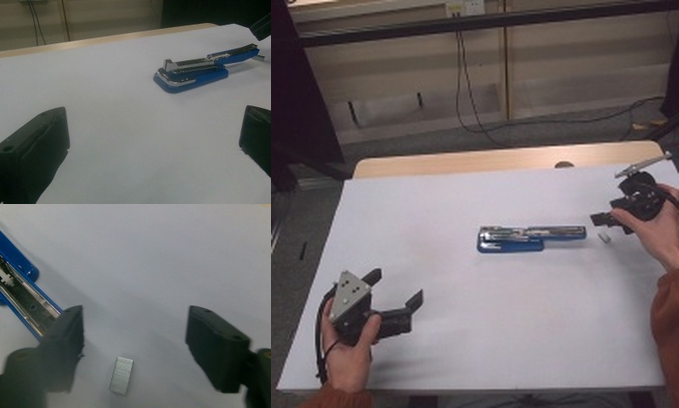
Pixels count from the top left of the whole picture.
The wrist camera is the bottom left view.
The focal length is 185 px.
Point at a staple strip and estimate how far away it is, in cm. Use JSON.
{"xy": [122, 374], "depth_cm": 13.8}
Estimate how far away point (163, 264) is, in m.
0.171
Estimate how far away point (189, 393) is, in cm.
12.9
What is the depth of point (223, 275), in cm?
15.9
